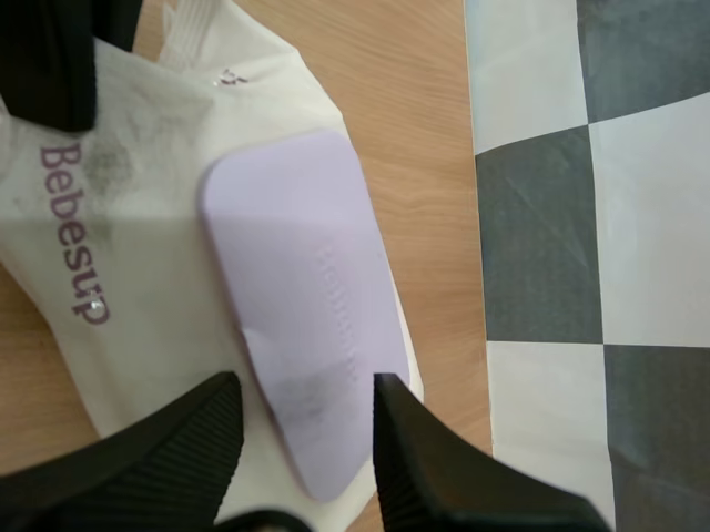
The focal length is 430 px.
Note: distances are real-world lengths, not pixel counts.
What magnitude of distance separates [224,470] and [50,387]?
9.1 centimetres

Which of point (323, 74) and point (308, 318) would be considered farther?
point (323, 74)

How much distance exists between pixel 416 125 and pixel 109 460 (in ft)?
0.963

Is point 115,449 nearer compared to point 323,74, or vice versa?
point 115,449

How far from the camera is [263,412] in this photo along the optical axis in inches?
5.31

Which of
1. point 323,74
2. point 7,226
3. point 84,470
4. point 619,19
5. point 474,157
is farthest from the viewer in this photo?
point 474,157

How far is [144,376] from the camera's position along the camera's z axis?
0.425 feet

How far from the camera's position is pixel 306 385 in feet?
0.466

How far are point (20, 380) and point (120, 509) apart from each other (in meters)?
0.122

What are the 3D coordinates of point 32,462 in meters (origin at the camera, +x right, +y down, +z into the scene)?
(-0.117, 0.069, 0.153)

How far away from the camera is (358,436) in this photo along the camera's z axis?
16.3 cm

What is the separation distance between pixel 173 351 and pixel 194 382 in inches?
0.45

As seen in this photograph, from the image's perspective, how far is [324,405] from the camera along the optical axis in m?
0.149

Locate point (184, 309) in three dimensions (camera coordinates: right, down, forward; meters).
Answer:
(-0.050, 0.011, 0.125)

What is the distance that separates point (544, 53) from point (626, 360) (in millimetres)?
231

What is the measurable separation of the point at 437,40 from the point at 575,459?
13.14 inches

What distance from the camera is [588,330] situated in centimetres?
29.8

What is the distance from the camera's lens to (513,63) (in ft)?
1.121

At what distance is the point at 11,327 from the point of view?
0.152 m

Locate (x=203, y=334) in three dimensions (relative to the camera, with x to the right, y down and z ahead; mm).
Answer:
(-46, 19, 127)

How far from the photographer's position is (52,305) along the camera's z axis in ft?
0.408

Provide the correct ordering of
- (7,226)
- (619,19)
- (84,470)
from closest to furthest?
(84,470) → (7,226) → (619,19)

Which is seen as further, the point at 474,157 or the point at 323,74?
the point at 474,157
